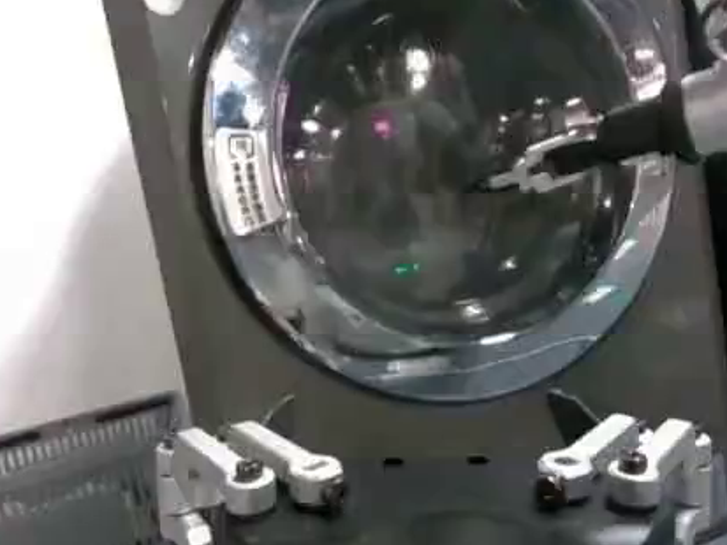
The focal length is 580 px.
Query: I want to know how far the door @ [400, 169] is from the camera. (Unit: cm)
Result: 68.3 centimeters
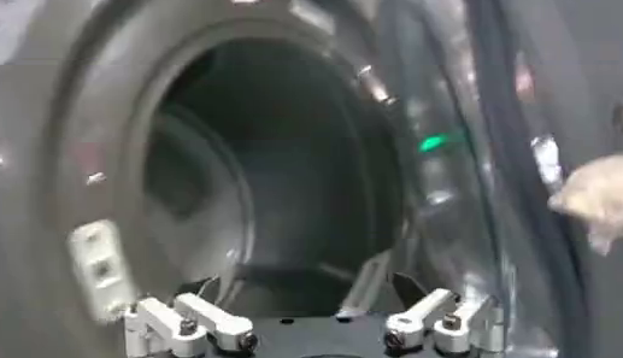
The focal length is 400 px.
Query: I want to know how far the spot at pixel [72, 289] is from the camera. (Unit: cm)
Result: 32.7 centimeters
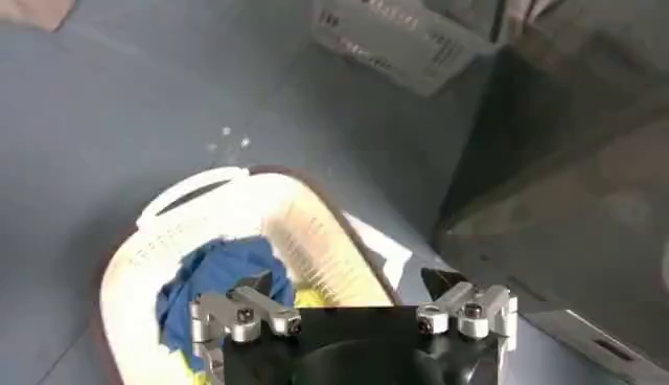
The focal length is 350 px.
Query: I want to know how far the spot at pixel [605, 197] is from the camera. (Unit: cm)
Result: 40.5 centimeters
